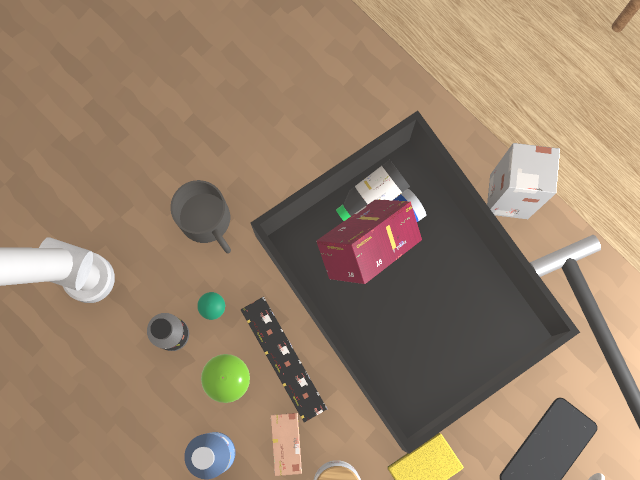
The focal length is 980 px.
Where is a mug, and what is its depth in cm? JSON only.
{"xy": [201, 212], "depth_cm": 155.1}
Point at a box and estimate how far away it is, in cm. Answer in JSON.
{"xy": [283, 359], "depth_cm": 148.1}
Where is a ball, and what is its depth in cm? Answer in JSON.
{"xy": [211, 305], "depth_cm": 148.7}
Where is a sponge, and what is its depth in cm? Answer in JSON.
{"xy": [427, 462], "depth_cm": 145.9}
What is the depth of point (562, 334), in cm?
142.7
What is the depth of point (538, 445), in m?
1.485
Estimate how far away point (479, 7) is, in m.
2.378
